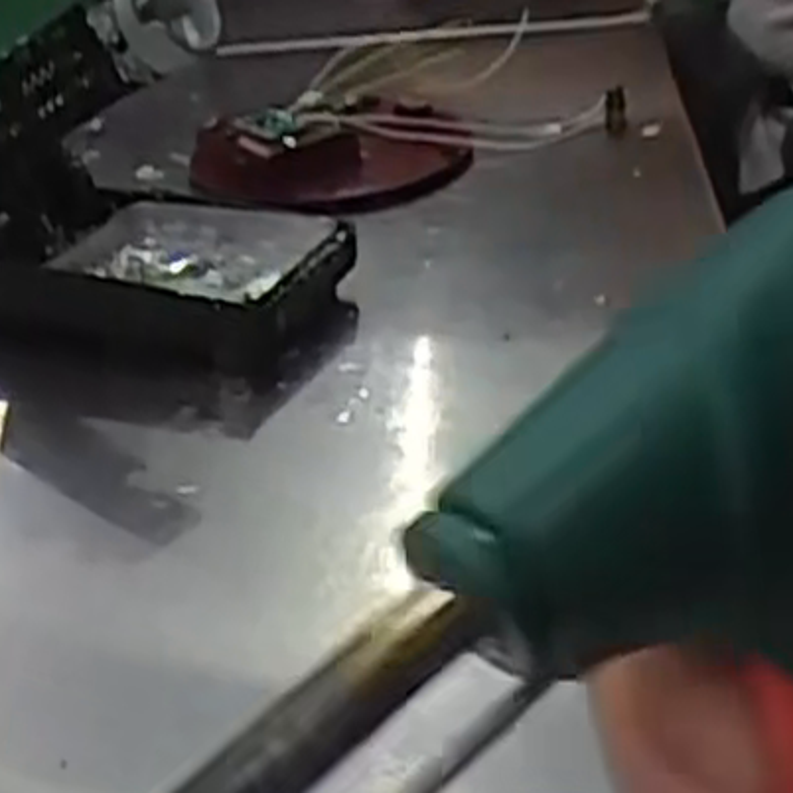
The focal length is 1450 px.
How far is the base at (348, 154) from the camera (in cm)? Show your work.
Edges: (191, 186), (469, 148)
Real span ≈ 12.0 cm
Apparent span = √((469 - 191)² + (186 - 148)²) = 281 px
Distance from the camera = focal length × real span / apparent span = 1450 × 12.0 / 281 = 61.9 cm
